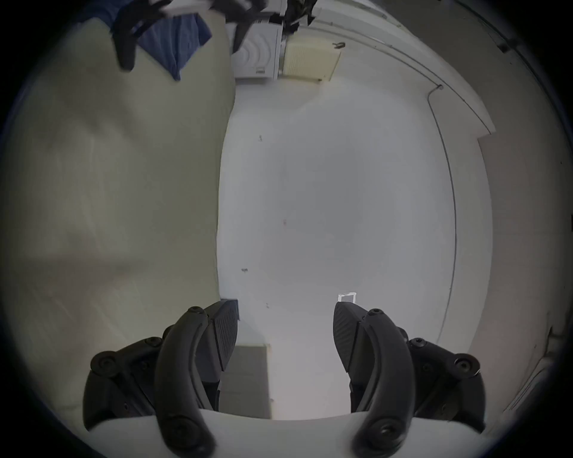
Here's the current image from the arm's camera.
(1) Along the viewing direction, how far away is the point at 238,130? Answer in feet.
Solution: About 3.9 feet.
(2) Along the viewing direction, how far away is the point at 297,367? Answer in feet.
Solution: About 3.6 feet.
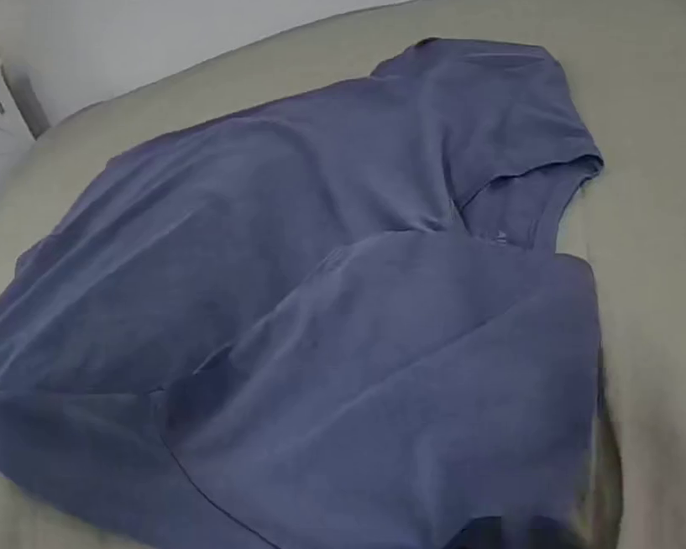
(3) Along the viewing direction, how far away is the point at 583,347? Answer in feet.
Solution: About 0.6 feet.
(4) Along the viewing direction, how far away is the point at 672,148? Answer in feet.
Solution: About 0.9 feet.
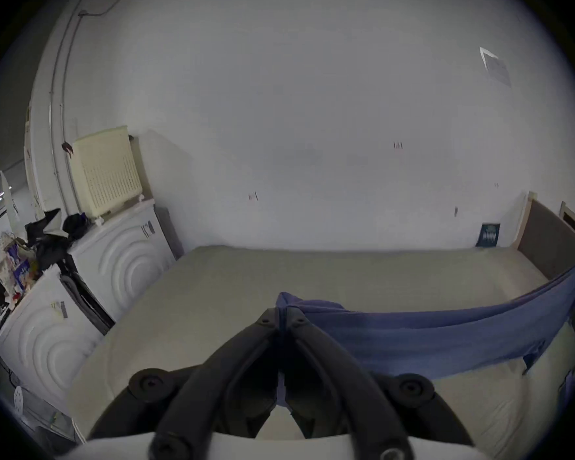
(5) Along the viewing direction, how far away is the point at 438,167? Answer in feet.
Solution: About 1.9 feet.
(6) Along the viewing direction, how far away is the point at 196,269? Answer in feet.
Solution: About 2.6 feet.
